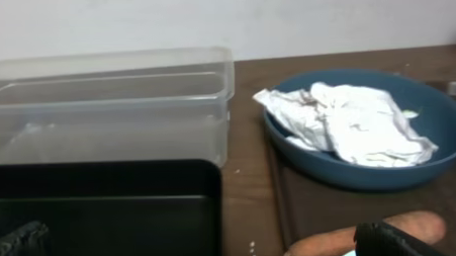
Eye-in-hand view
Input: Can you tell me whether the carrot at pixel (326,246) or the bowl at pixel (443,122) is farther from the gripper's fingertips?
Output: The bowl.
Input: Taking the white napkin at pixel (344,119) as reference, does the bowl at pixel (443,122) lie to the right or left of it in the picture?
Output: Right.
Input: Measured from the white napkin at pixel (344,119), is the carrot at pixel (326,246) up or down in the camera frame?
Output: Down.
